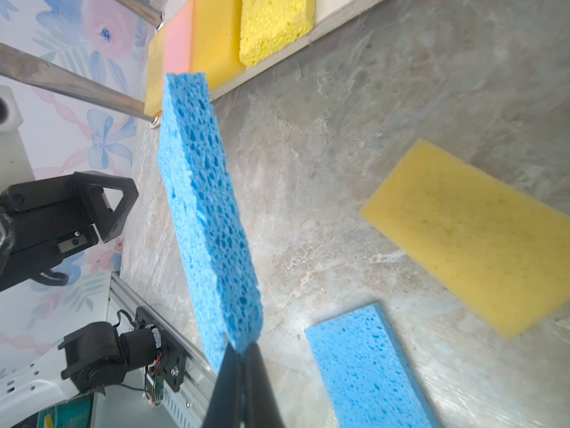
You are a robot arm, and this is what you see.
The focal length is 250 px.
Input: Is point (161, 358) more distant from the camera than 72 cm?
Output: no
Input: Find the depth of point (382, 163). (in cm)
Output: about 24.1 cm
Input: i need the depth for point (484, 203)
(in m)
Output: about 0.183 m
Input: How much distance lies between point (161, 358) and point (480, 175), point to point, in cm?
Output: about 50.4 cm
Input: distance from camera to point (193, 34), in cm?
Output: about 28.1 cm
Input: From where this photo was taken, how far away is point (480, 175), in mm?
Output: about 185 mm
